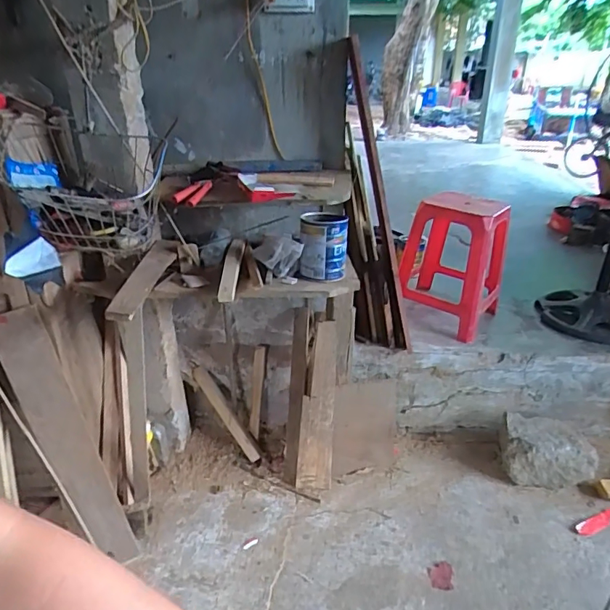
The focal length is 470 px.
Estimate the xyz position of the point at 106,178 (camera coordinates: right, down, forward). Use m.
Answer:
(-0.508, -0.324, 1.209)

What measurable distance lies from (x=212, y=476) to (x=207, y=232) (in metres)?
0.808

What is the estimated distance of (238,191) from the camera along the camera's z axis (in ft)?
4.082

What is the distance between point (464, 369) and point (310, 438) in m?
0.609

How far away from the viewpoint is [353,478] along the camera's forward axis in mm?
1611

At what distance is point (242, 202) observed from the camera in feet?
4.005

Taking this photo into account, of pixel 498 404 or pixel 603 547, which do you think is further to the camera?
pixel 498 404

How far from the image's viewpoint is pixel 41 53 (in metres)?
1.170

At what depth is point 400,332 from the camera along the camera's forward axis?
63.44 inches

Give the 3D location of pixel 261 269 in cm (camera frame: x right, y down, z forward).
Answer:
(-11.4, -9.3, 125.3)

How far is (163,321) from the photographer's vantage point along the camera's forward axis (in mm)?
1412

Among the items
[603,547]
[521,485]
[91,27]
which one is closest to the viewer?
[91,27]

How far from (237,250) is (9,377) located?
0.680 metres

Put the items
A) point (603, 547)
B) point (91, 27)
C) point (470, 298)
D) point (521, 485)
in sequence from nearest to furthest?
point (91, 27) < point (603, 547) < point (521, 485) < point (470, 298)

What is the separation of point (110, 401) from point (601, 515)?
1573 millimetres

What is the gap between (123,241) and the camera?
3.623ft

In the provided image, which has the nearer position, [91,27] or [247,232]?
[91,27]

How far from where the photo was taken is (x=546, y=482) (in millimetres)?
1551

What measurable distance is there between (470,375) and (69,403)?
128.6 cm

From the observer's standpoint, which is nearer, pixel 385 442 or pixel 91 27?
pixel 91 27

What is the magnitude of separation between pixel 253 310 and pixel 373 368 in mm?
472

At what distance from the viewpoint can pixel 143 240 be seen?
1137mm

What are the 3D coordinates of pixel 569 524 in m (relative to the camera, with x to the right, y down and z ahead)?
(0.809, 0.671, 1.445)
